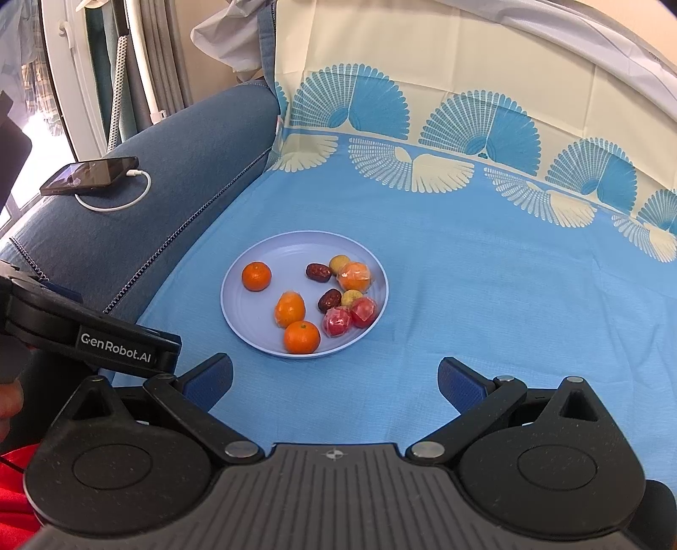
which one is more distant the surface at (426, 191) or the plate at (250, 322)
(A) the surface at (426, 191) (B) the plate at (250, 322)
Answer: A
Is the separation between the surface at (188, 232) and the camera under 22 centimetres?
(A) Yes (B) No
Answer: B
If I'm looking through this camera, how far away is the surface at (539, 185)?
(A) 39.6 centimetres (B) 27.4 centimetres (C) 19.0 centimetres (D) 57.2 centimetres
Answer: D
